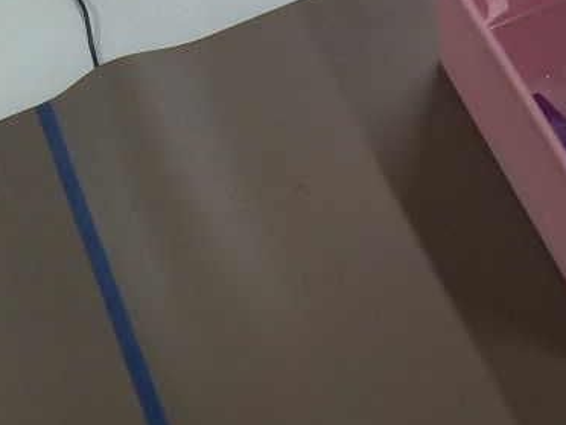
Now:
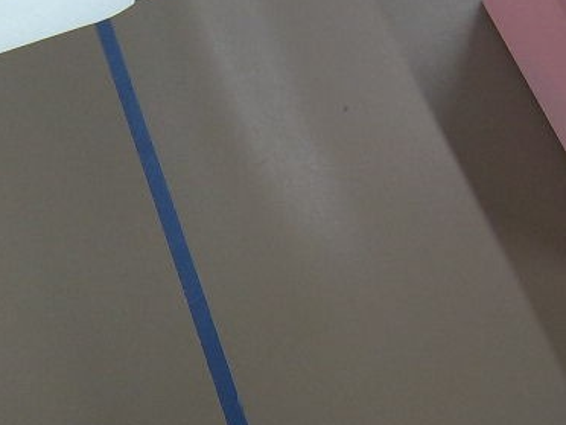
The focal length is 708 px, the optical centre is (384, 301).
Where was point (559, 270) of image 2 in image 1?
[529, 356]
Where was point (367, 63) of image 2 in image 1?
[321, 136]
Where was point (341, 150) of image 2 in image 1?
[296, 233]
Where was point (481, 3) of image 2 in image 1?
[439, 62]
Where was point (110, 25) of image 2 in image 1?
[50, 108]
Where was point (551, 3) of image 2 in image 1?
[502, 83]
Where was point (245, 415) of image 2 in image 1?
out of view
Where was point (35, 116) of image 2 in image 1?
out of view
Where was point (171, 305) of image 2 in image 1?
[121, 411]
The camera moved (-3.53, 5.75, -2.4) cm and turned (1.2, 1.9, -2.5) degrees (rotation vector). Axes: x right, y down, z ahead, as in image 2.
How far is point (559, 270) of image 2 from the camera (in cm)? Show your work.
Same point in image 1: (529, 356)
Lens distortion: small
With the camera's turn undone = (529, 356) rotated by (-1.2, -1.9, 2.5) degrees = (502, 376)
Shift in y = 376 - 270 = 106 px
Pixels from centre = 376 - 301 = 75 px
Depth = (focal length * move down - pixels from centre * move ahead) / shift = (708 * 5.75 - 75 * (-2.4)) / 106 = (4071 - (-180)) / 106 = 4251 / 106 = 40.1 cm
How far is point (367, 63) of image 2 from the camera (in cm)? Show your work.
Same point in image 1: (321, 136)
Lens distortion: small
With the camera's turn undone = (321, 136) rotated by (-1.2, -1.9, 2.5) degrees = (305, 148)
Shift in y = 148 - 63 = 85 px
Pixels from centre = 148 - 301 = -153 px
Depth = (focal length * move down - pixels from centre * move ahead) / shift = (708 * 5.75 - (-153) * (-2.4)) / 85 = (4071 - 367.2) / 85 = 3703.8 / 85 = 43.6 cm
